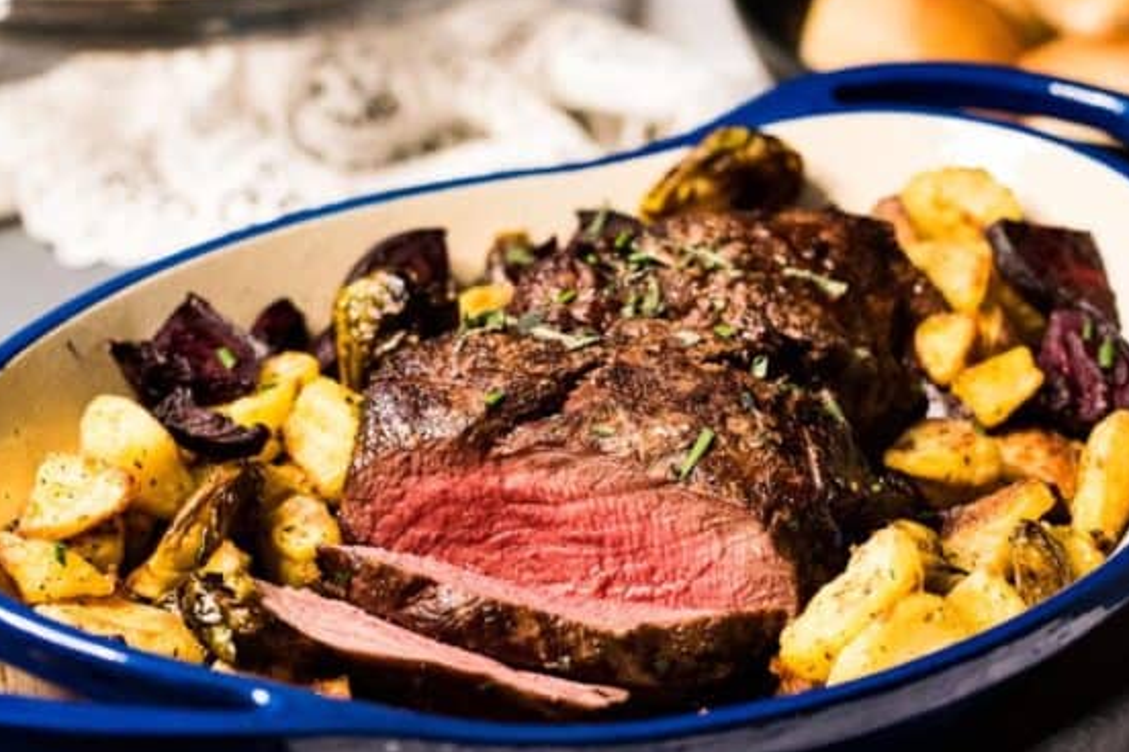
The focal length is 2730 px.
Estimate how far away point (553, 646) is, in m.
0.562
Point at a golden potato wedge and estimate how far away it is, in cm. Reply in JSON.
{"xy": [131, 626], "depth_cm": 56.4}
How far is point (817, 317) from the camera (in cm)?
63.1
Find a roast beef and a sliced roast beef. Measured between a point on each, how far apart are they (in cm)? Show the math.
Roast beef: at (641, 448), depth: about 58.5 cm
Sliced roast beef: at (565, 620), depth: about 56.3 cm
Offset across the image: about 3.9 cm
Depth offset = 58.5 - 56.3 = 2.2 cm
Straight-line distance = sqrt(offset across the image^2 + depth offset^2) = sqrt(3.9^2 + 2.2^2) = 4.5 cm
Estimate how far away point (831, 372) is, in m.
0.625
